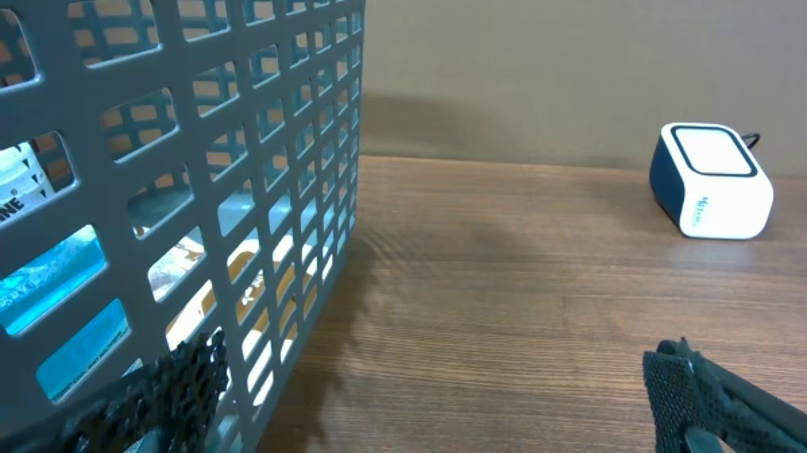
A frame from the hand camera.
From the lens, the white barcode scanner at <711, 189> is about 43.4 centimeters away.
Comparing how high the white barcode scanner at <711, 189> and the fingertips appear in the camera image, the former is higher.
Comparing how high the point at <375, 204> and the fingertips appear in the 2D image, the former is higher.
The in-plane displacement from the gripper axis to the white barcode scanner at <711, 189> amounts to 27.8 centimeters to the right and 9.9 centimeters down.
